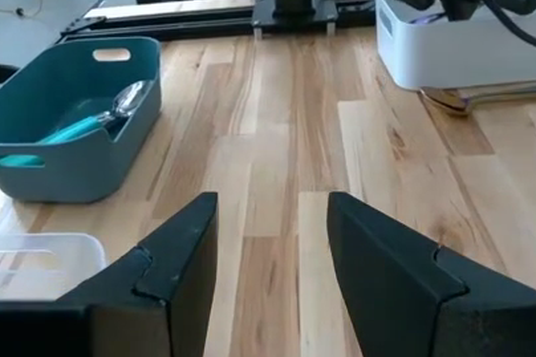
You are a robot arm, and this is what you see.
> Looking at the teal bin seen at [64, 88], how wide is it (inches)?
8.5 inches
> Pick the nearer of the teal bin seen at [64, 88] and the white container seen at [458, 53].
the white container
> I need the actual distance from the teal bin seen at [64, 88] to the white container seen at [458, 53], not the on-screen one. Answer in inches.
17.5 inches
